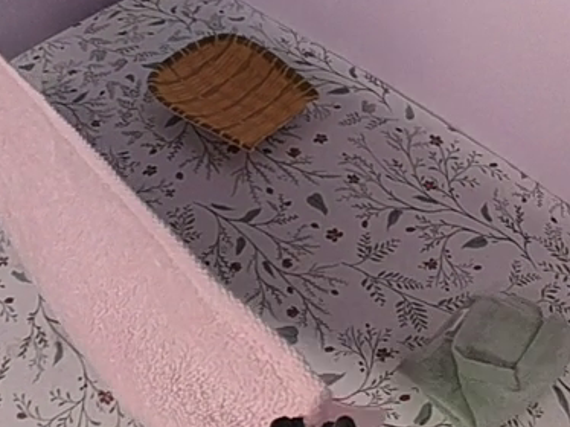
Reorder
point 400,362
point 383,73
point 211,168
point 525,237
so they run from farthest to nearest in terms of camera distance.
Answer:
1. point 383,73
2. point 211,168
3. point 525,237
4. point 400,362

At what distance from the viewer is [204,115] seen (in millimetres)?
647

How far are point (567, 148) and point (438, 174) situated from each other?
0.519 feet

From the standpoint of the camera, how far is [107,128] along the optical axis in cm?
66.1

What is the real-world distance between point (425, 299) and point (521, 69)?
27.0 centimetres

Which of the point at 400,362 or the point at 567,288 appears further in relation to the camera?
the point at 567,288

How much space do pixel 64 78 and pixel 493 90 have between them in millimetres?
611

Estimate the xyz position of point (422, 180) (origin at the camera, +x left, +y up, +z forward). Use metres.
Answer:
(-0.162, 0.038, 0.596)

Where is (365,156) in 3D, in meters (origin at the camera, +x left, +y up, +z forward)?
(-0.097, 0.069, 0.621)

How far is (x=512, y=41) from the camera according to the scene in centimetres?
50.1

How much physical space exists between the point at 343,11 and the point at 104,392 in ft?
1.830

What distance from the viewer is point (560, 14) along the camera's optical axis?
1.433ft

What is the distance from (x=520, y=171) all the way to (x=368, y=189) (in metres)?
0.198

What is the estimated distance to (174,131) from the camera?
65.3 cm

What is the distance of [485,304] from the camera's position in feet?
1.493

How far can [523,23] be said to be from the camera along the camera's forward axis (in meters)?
0.477

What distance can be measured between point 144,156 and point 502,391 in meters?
0.481

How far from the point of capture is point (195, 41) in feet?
2.530

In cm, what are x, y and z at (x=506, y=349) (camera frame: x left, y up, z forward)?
(-19.4, -12.4, 42.2)

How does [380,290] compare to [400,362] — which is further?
[380,290]

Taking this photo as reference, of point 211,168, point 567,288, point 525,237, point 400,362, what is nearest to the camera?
point 400,362

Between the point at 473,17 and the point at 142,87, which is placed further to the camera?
the point at 142,87

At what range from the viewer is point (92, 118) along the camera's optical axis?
2.221 ft
